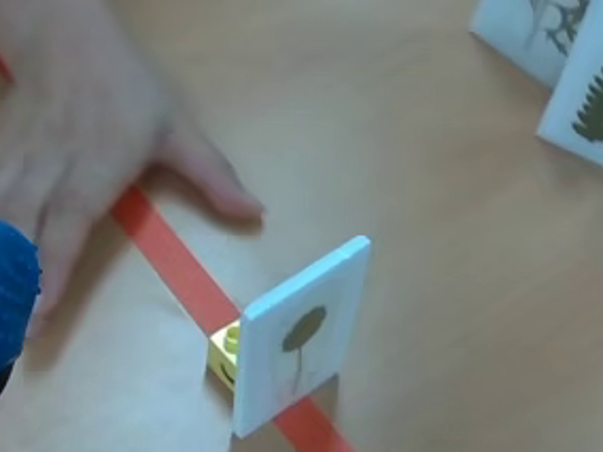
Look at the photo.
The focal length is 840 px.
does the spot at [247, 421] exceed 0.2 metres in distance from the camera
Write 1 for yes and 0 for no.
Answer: 1
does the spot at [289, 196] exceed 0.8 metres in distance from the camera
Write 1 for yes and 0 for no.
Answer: 0
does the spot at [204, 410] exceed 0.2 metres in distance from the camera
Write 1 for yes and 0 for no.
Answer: 1
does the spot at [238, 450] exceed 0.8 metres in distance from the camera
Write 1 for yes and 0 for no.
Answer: 0
